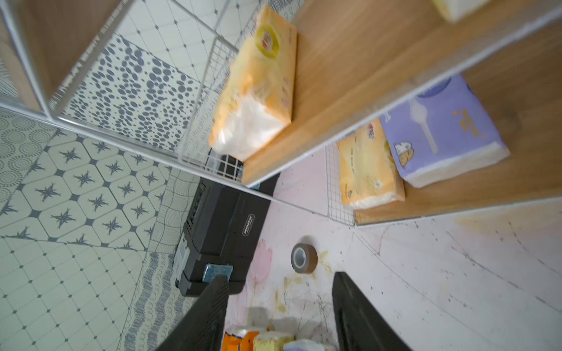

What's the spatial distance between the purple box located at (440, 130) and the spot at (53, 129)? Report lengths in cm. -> 97.0 centimeters
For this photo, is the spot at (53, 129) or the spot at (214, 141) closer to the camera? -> the spot at (214, 141)
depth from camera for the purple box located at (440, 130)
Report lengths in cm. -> 23.8 centimeters
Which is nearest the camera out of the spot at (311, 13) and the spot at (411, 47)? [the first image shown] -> the spot at (411, 47)
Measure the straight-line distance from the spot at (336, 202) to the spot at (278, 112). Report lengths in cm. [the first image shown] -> 30.5 centimeters
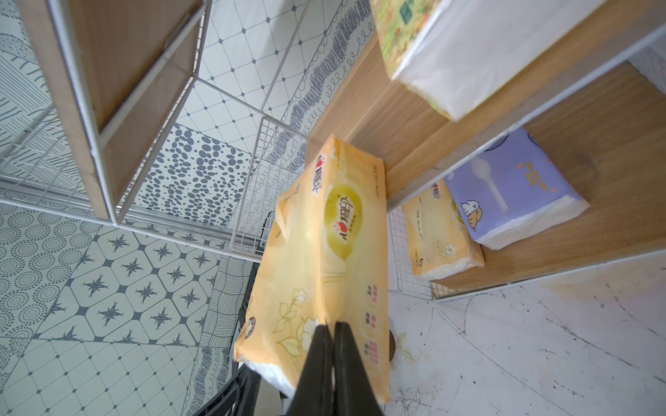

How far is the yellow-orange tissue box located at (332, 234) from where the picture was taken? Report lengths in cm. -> 11.4 centimeters
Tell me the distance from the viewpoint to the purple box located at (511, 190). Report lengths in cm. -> 25.3 centimeters
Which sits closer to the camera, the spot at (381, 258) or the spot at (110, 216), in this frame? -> the spot at (381, 258)
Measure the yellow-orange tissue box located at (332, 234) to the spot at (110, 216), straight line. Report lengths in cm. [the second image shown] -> 17.9 centimeters
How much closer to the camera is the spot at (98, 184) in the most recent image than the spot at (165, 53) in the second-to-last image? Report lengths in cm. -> 30.3 centimeters
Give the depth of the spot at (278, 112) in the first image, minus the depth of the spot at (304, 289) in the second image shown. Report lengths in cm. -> 5.4 centimeters
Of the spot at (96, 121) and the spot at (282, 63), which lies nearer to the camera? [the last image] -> the spot at (96, 121)
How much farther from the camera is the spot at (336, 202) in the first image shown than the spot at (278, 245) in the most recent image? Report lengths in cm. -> 26.5 centimeters
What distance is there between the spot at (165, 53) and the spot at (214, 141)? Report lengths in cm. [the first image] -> 38.7 centimeters
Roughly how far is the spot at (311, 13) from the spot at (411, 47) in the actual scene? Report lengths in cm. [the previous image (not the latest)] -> 15.4 centimeters
